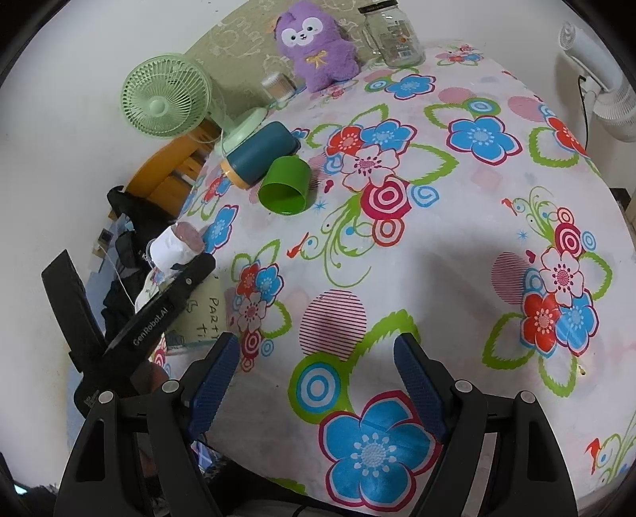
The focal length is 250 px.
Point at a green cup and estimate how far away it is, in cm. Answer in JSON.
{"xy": [283, 193], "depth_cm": 27.3}
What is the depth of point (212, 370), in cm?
8.4
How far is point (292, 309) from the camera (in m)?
0.213
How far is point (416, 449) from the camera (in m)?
0.114
